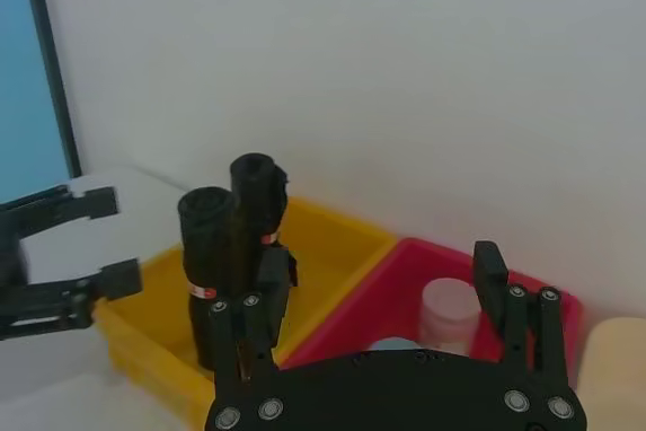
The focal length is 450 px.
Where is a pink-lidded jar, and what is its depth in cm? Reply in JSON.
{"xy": [449, 307], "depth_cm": 36.0}
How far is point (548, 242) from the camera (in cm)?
40.6
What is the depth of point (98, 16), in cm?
64.5
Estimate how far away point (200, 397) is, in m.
0.286
